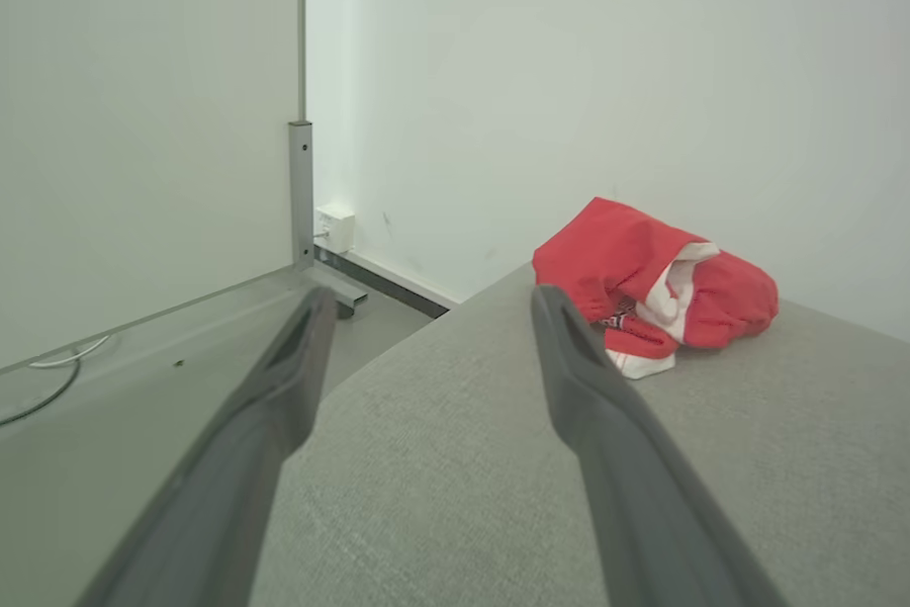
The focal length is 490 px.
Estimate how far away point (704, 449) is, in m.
0.302
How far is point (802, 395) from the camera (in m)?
0.345
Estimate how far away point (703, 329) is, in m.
0.374
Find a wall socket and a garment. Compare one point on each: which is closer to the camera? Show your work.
Wall socket: at (335, 220), depth ≈ 110.6 cm
Garment: at (672, 293), depth ≈ 37.9 cm
Depths: 37.9 < 110.6
Answer: garment
